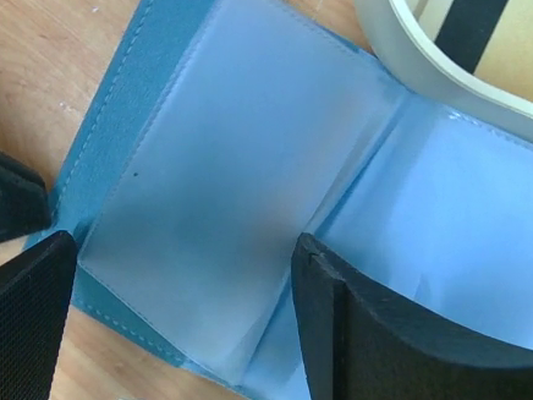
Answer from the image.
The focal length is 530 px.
Q1. Does the right half of the photo contain more or less of the teal-blue card holder at (116, 97) than the left half?
(A) more
(B) less
A1. B

Q2. If you stood in front of the camera looking at it, would the beige oval tray at (423, 48) be on your left?
(A) yes
(B) no
A2. A

Q3. Would you be wrong to say the beige oval tray at (423, 48) is in neither the centre nor the left of the picture?
(A) no
(B) yes
A3. A

